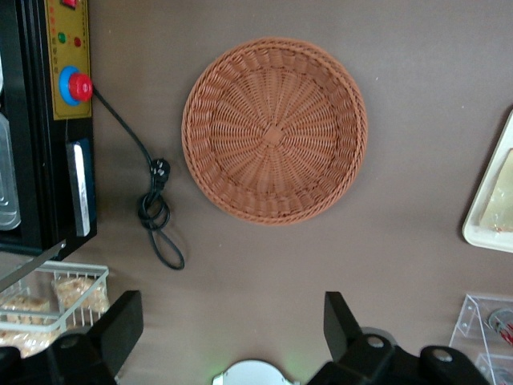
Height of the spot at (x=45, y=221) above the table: 5in
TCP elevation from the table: 16in
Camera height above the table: 22in
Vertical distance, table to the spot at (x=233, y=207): 2in
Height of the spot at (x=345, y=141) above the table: 1in
